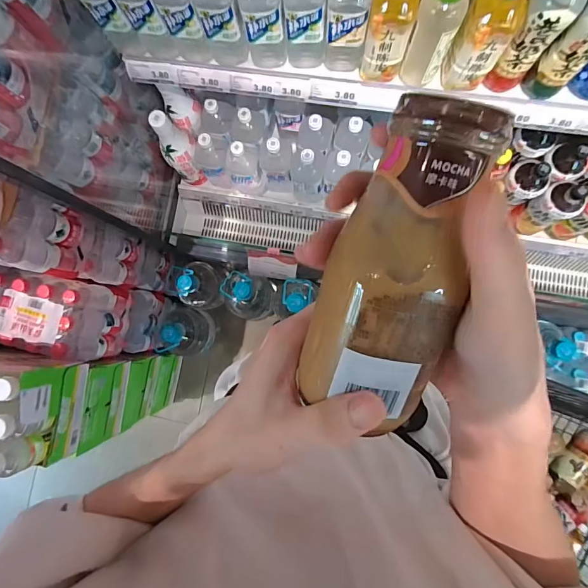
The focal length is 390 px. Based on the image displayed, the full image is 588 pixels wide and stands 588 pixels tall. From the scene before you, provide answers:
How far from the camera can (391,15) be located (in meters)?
0.549

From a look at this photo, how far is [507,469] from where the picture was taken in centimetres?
24.2

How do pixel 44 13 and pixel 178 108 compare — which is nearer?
pixel 44 13

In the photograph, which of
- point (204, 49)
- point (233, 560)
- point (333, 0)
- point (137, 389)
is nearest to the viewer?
point (233, 560)

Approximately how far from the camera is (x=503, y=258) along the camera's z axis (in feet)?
0.461

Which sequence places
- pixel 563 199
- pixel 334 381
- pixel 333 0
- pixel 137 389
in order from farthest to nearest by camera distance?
pixel 137 389 → pixel 563 199 → pixel 333 0 → pixel 334 381

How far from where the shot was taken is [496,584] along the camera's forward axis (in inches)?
10.11

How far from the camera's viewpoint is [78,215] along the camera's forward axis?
765 mm

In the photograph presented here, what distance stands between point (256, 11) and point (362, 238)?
1.894 feet

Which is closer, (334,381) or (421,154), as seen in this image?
(421,154)

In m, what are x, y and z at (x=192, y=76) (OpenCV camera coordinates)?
(-0.193, -0.410, 0.715)

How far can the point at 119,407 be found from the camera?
0.999 metres

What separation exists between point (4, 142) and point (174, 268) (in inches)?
27.75

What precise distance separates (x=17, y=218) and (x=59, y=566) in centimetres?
64.0

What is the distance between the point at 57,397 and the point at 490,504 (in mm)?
754

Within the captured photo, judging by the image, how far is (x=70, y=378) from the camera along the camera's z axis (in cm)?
76.7

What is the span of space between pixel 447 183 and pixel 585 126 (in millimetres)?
721

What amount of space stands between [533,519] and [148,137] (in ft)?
3.314

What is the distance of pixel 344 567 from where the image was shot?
25.1 cm

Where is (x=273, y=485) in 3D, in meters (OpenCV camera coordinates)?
(-0.018, 0.155, 0.316)

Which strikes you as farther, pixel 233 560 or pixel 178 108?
pixel 178 108

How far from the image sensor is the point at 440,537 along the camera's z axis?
0.960ft

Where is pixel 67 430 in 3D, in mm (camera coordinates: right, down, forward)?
(-470, 281, 774)
